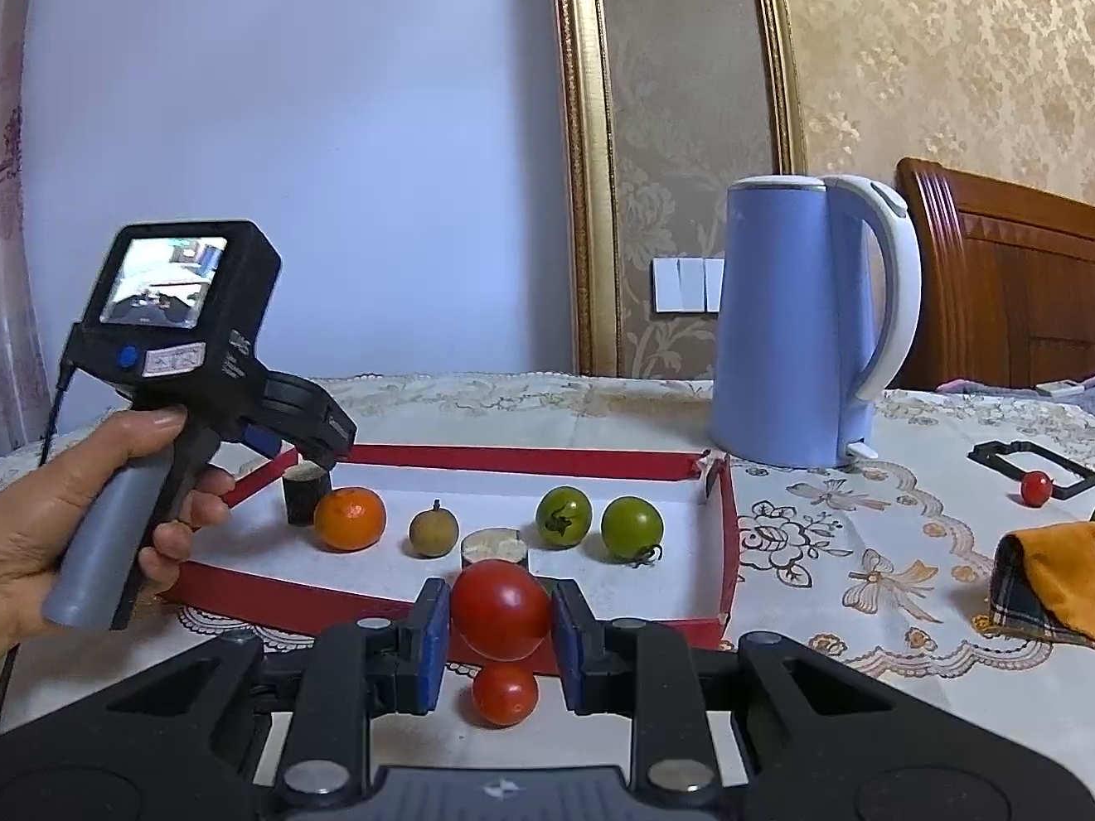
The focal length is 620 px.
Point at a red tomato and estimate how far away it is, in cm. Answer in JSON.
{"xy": [499, 606], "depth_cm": 13.5}
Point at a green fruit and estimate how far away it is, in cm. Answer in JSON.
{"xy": [564, 516], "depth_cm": 34.8}
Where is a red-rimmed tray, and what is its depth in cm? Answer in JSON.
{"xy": [292, 598], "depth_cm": 28.0}
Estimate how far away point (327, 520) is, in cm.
36.4
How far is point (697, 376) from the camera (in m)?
1.01
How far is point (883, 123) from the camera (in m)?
0.88
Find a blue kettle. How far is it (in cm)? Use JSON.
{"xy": [803, 367], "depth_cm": 43.4}
